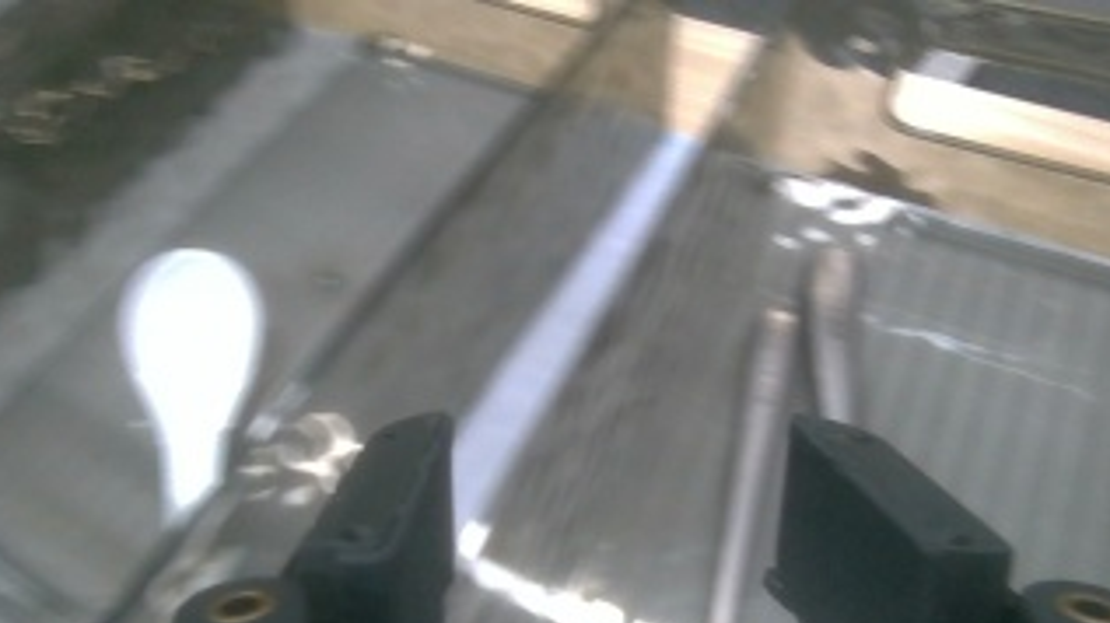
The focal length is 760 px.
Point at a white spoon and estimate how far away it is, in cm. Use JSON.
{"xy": [190, 323], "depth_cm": 24.6}
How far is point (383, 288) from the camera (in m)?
0.173
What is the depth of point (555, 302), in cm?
26.1
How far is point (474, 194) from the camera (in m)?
0.190
